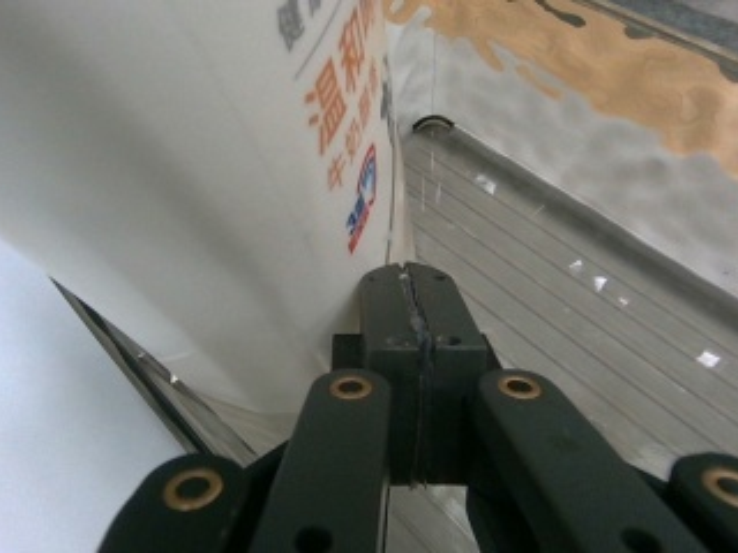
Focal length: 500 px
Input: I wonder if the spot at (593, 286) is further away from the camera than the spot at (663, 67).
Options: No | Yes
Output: Yes
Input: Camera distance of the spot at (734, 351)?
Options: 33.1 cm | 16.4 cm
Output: 16.4 cm
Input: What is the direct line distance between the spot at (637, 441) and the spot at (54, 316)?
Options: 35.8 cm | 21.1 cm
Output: 21.1 cm
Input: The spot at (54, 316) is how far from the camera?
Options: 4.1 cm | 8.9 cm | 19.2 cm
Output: 19.2 cm
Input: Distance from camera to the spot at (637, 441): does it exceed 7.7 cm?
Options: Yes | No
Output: Yes
